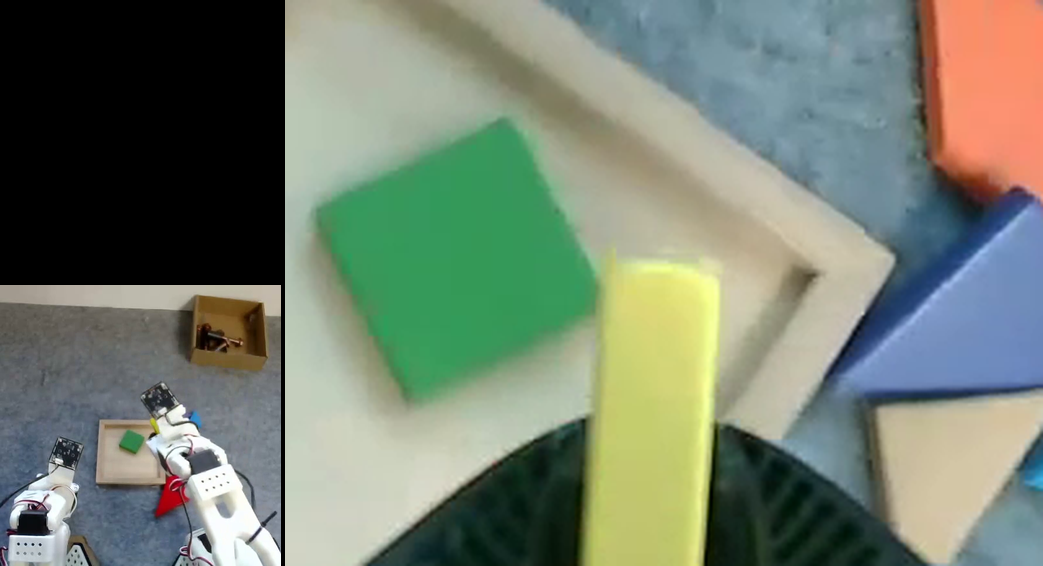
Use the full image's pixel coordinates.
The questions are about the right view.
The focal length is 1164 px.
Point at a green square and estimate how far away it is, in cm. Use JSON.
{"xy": [459, 257], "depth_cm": 18.3}
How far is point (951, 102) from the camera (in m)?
0.206
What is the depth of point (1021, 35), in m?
0.211
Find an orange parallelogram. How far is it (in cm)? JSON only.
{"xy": [997, 66], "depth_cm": 20.8}
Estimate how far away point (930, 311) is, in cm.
19.2
